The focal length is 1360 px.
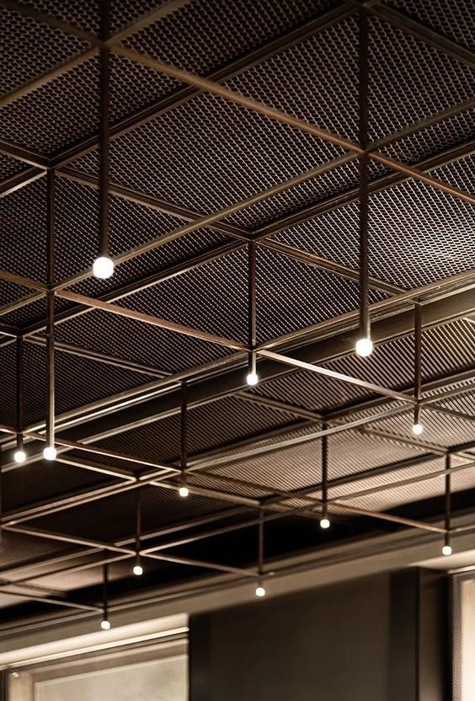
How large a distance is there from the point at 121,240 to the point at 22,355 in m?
2.34

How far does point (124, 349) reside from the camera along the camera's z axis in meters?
13.8

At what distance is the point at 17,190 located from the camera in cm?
1063

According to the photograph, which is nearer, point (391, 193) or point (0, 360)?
point (391, 193)

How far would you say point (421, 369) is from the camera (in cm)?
1440

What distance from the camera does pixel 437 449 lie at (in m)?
16.4

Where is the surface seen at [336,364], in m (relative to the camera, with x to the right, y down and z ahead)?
(1.04, 0.15, 14.34)

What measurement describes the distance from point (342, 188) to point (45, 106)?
2.52 meters

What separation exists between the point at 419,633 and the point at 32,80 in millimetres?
11704

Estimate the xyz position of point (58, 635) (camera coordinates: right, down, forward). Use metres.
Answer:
(-3.28, 5.22, 24.88)

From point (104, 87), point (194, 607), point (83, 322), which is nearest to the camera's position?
point (104, 87)

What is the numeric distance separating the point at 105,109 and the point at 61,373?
7008 millimetres

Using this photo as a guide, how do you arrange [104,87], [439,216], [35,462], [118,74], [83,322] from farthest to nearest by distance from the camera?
[35,462]
[83,322]
[439,216]
[118,74]
[104,87]

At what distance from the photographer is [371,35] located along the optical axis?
8.73 meters

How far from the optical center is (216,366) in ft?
44.7

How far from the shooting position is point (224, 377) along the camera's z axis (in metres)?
15.0

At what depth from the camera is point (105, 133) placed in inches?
305

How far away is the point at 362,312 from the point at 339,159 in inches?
49.5

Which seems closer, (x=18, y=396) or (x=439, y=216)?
(x=439, y=216)

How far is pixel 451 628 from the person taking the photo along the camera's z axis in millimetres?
18656

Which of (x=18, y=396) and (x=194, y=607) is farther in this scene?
(x=194, y=607)

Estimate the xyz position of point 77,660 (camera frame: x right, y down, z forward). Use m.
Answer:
(-3.11, 6.03, 26.47)

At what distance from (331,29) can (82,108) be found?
1.96m
